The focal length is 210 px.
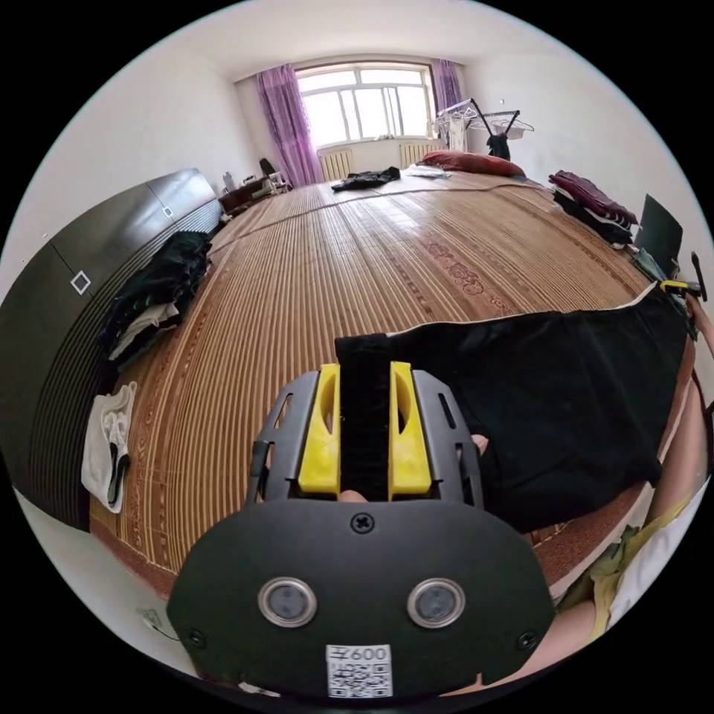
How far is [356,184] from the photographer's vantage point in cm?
123.8
